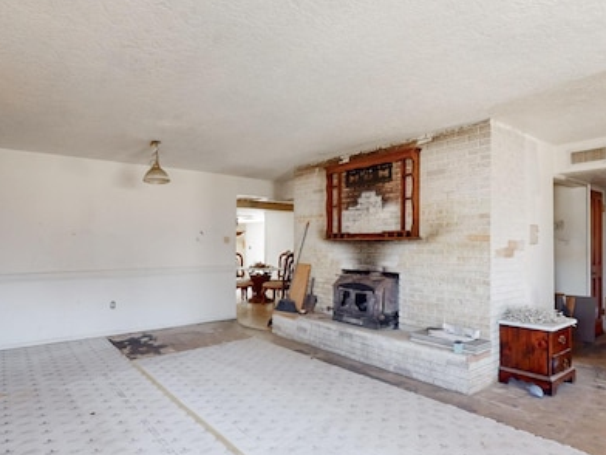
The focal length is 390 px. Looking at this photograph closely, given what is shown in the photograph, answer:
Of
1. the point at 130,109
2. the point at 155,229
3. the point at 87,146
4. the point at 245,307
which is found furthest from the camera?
the point at 245,307

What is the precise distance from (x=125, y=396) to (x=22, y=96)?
2750 millimetres

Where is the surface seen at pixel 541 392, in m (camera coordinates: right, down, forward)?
(2.10, 1.49, 3.66)

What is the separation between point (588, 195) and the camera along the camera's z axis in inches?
230

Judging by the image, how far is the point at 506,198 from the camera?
431 centimetres

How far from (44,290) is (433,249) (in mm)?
5111

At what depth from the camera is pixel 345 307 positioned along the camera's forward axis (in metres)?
5.14

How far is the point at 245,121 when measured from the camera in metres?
3.99

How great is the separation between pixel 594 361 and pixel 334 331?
9.75ft

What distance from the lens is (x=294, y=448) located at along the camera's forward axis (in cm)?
250

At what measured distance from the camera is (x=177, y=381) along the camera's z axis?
362 cm

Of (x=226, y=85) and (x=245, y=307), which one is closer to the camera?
(x=226, y=85)

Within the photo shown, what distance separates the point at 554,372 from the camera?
3752mm

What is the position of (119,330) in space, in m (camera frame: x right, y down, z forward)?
(-2.85, 1.59, 5.60)

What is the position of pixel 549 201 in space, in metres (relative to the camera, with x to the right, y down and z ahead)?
(2.91, -0.29, 5.03)

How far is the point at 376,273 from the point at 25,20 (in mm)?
4322

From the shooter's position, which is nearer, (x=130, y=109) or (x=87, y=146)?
(x=130, y=109)

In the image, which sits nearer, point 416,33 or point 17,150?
point 416,33

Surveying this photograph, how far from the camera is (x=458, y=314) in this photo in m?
4.31

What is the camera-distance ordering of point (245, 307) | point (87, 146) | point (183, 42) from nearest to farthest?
point (183, 42) < point (87, 146) < point (245, 307)

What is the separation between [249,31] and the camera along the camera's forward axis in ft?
7.54

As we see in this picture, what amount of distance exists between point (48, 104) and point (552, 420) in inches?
195

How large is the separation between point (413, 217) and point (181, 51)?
10.4 ft
